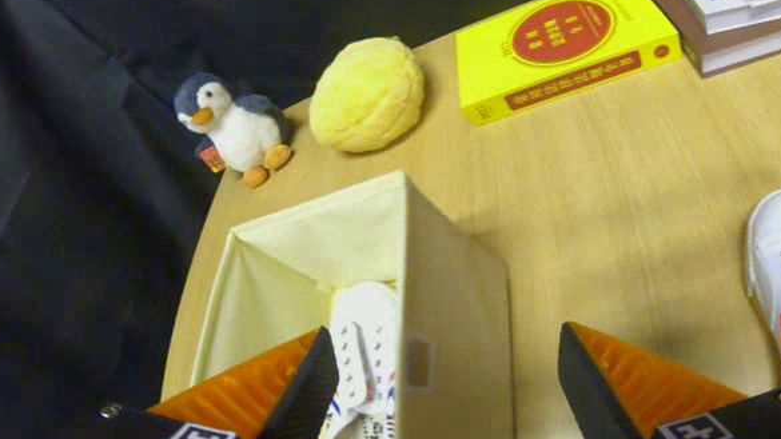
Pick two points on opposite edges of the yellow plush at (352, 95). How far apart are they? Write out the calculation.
Physical size ~ 14.3 cm
Opposite edges: (313, 95), (423, 95)
Size in pixels = 423 - 313 = 110 px
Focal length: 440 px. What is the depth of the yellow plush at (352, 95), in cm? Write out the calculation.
Depth = focal length * physical size / size in pixels = 440 * 14.3 / 110 = 57.2 cm
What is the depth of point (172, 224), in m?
1.01
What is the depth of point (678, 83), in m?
0.42
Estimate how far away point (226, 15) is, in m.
0.81
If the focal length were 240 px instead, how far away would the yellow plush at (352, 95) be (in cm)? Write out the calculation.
Depth = focal length * physical size / size in pixels = 240 * 14.3 / 110 = 31.2 cm
